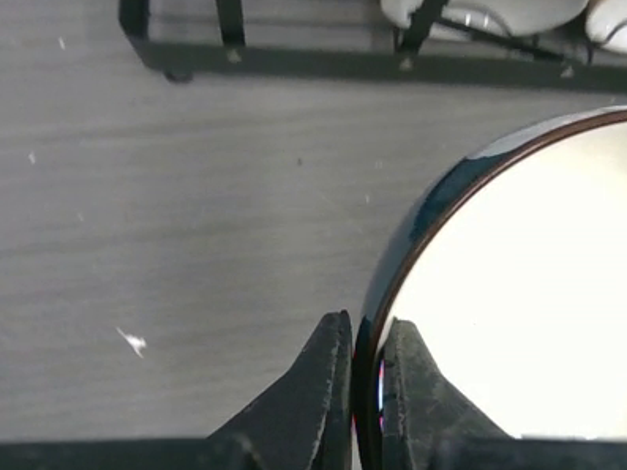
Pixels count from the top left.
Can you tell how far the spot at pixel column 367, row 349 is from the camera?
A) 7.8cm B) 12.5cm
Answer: B) 12.5cm
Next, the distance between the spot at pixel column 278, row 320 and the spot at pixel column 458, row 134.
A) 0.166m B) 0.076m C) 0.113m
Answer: A) 0.166m
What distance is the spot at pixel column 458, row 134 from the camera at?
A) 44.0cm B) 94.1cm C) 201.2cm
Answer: A) 44.0cm
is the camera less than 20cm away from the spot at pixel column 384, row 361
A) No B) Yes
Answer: B) Yes
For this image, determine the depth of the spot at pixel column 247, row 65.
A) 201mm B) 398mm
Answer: B) 398mm
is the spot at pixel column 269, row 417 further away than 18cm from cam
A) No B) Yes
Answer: A) No
